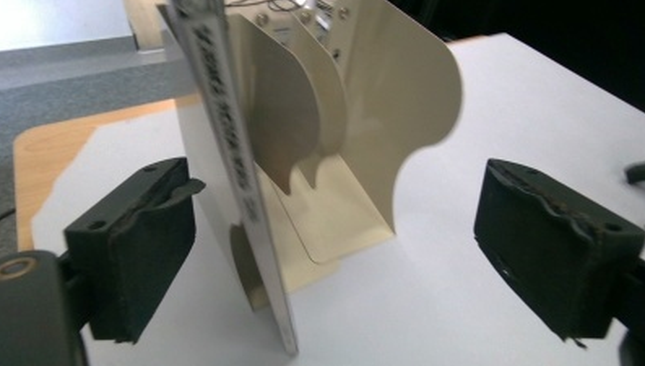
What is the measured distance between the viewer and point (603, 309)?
73mm

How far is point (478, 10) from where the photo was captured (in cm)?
147.0

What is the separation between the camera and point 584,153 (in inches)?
17.98

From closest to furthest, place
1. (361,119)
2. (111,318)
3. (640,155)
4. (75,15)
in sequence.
(111,318)
(361,119)
(640,155)
(75,15)

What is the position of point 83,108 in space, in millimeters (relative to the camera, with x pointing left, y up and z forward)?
(909, 285, 1300)

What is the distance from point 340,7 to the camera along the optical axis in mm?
289

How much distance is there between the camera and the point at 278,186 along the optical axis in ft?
1.056

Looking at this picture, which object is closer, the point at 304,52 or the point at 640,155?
the point at 304,52

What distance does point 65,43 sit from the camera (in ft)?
4.626

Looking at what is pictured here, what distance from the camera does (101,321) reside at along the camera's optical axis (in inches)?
2.71

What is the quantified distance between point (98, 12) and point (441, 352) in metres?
1.725

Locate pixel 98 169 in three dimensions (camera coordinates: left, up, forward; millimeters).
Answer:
(221, 13, 338)

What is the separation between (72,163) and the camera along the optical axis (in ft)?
1.112

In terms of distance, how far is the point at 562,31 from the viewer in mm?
1181

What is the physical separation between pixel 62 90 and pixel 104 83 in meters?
0.153

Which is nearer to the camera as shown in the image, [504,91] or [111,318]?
[111,318]

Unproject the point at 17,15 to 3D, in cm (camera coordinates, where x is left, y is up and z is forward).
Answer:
(114.6, 62.8, 127.3)

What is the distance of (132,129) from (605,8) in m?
1.328

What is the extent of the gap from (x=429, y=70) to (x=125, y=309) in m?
0.230

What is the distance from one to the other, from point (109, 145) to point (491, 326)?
0.399 m

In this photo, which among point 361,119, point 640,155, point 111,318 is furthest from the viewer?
point 640,155

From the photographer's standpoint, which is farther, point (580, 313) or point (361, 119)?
point (361, 119)

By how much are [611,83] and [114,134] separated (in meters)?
1.333
